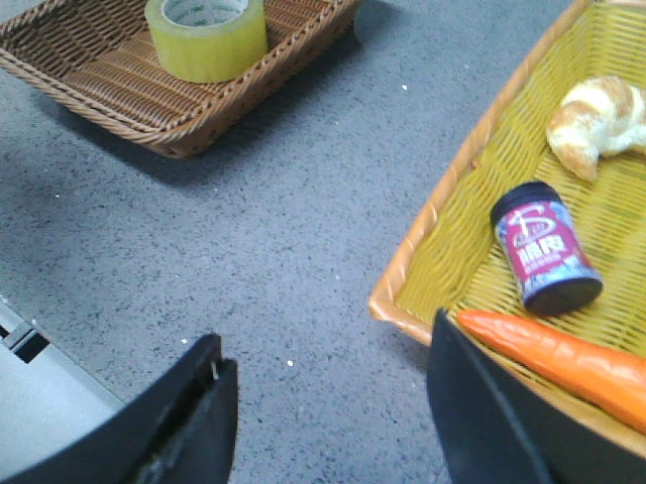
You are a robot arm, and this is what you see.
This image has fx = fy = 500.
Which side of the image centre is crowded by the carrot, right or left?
right

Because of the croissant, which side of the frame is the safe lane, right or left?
left

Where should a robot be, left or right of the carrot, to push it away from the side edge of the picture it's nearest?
right

